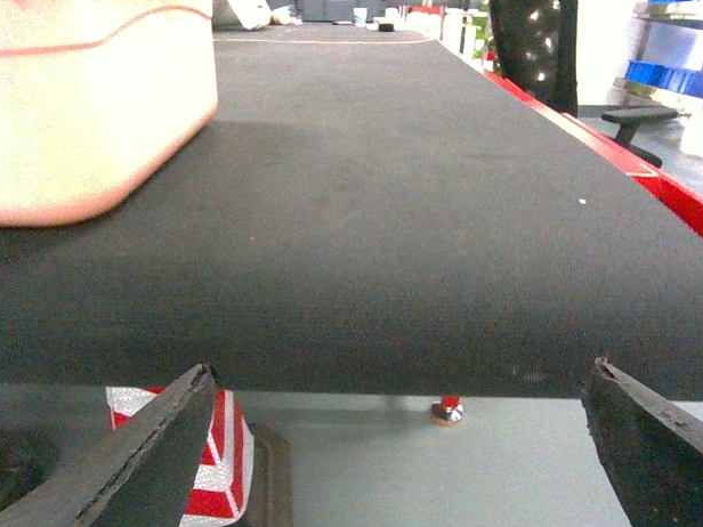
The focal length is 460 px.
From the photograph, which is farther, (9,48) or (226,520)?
(226,520)

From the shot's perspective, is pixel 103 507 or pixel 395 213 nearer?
pixel 103 507

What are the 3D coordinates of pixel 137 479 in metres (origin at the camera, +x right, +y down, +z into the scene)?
(-0.035, 0.035, 0.073)

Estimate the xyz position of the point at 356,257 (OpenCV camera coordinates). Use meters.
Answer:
(0.003, -0.003, 0.252)

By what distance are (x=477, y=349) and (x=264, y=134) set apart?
32.9cm

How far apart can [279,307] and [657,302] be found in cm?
19.3

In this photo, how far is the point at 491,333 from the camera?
0.228 m

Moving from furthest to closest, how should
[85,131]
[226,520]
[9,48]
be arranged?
[226,520] > [85,131] > [9,48]

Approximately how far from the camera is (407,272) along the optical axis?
9.47 inches

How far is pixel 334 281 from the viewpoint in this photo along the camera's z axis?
0.766 feet

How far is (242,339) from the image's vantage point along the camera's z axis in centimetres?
23.1

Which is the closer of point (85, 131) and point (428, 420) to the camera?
point (85, 131)

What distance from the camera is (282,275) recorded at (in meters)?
0.236

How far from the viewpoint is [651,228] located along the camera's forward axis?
284 millimetres

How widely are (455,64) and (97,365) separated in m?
0.917

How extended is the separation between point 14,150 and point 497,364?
0.875ft

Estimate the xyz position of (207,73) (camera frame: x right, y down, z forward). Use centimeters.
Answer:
(-13.4, -17.7, 42.7)

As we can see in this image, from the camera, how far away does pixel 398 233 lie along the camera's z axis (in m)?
0.276

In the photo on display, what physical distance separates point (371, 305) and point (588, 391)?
0.139 m

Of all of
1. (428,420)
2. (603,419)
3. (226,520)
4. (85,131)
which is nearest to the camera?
(603,419)

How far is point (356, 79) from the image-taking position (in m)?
0.786

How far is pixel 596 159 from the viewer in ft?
1.312

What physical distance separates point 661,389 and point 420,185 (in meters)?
0.199
